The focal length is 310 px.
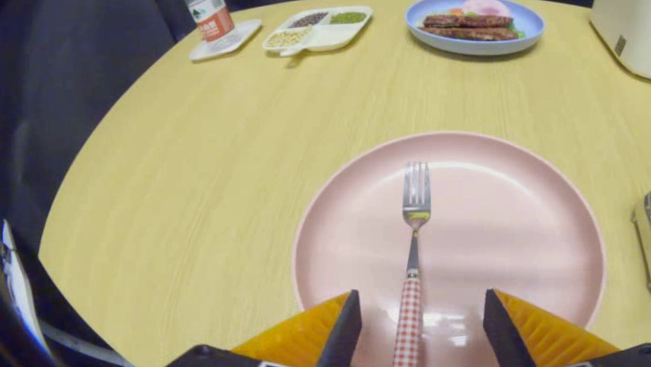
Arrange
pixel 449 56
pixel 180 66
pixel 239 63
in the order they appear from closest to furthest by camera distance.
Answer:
pixel 449 56, pixel 239 63, pixel 180 66

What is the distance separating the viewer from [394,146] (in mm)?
226

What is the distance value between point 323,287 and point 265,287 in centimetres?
5.1

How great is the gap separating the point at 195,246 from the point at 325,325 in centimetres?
17.7

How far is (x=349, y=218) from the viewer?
0.708 feet

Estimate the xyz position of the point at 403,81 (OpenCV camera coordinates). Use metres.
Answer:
(0.083, -0.132, 0.322)

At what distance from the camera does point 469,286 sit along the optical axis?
166mm

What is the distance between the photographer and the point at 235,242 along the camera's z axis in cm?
24.5

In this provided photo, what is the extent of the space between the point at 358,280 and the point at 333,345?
88mm

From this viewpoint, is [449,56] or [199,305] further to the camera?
[449,56]

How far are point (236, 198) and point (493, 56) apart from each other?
35.2cm

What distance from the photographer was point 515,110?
0.252 metres

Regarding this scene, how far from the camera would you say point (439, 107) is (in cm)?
28.1

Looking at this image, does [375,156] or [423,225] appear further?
[375,156]

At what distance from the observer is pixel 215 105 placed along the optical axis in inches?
15.58

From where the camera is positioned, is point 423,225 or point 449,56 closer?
point 423,225

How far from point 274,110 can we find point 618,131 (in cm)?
37.6

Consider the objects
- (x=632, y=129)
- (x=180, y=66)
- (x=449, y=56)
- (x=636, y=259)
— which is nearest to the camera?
(x=636, y=259)

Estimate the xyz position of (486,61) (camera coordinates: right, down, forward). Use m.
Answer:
(0.187, -0.172, 0.312)

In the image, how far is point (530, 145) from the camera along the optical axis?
22.1cm

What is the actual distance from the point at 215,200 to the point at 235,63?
300 millimetres

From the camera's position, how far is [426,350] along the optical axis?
149mm

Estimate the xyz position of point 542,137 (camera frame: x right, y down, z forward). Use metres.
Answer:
(0.189, -0.046, 0.222)
